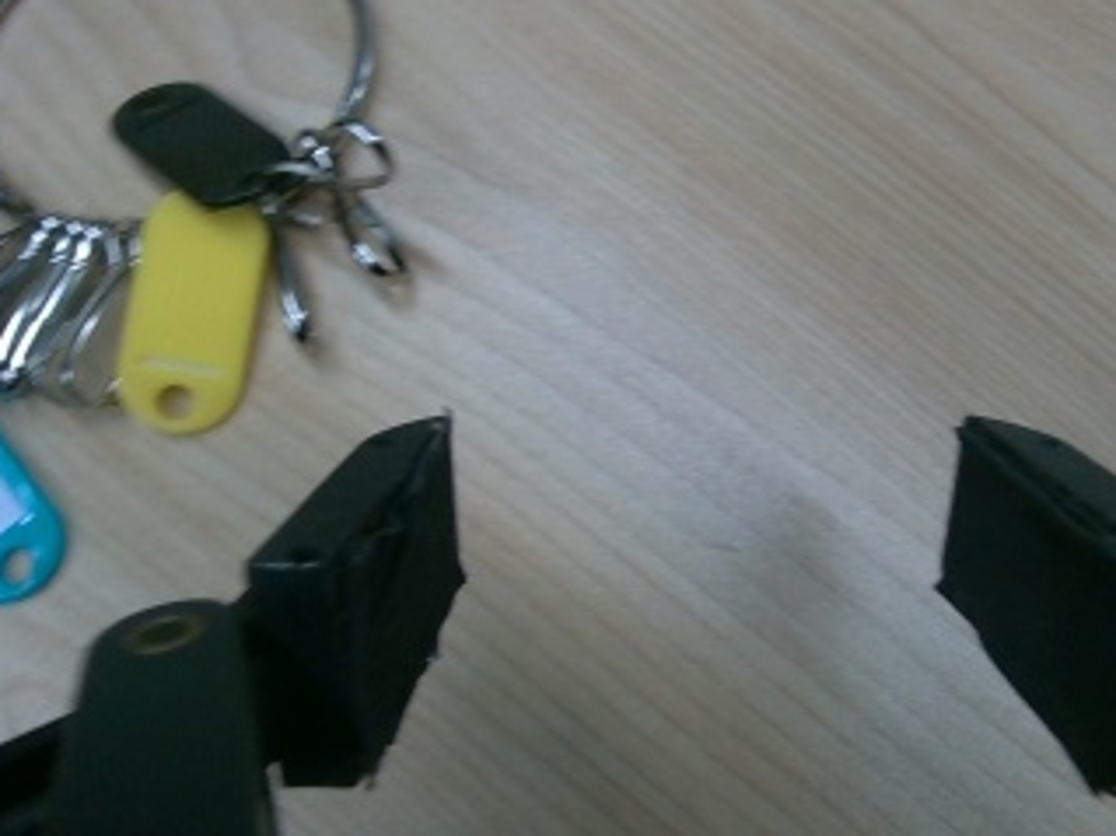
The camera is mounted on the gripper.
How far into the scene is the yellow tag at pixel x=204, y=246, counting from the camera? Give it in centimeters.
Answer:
It's roughly 14.6cm from the lens.
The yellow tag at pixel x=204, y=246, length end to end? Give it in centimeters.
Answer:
Around 4.3cm long.
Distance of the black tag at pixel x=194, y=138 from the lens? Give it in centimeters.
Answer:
I'd say 15.0cm.
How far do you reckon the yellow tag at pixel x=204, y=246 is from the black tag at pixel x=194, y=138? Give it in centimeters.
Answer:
Close to 2.3cm.
